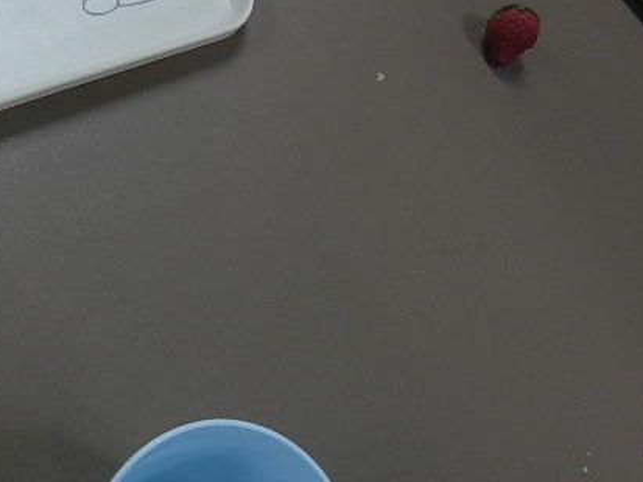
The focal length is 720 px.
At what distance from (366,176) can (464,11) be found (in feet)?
0.527

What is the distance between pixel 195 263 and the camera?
30.9cm

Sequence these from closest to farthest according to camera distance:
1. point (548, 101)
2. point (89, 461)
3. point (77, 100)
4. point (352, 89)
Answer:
point (89, 461), point (77, 100), point (352, 89), point (548, 101)

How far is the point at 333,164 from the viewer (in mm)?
366

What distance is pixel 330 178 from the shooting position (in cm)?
36.1

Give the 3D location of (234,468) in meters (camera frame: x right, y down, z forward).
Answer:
(-0.028, 0.072, 0.230)

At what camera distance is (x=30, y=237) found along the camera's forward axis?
0.281 m

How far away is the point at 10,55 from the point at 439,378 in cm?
24.3

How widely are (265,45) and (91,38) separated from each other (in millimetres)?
92

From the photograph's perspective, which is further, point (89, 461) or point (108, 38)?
point (108, 38)

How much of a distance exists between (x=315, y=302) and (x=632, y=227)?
22.7cm

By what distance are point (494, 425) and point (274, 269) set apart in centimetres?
12.5

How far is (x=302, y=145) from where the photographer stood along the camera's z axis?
36.1 centimetres

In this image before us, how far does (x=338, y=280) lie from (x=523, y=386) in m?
0.107

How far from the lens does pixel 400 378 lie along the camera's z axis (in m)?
0.333

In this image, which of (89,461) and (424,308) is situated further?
(424,308)

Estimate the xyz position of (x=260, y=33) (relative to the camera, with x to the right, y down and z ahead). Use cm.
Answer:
(-3.2, -11.0, 37.9)

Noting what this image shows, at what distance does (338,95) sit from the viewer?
386 mm

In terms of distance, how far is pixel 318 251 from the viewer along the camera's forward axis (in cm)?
34.1

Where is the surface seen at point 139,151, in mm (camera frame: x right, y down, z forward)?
(-82, -40, 318)

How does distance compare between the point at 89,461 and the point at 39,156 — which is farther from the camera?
the point at 39,156

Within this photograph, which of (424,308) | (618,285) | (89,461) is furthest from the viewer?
(618,285)

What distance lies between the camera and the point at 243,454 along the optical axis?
0.720ft
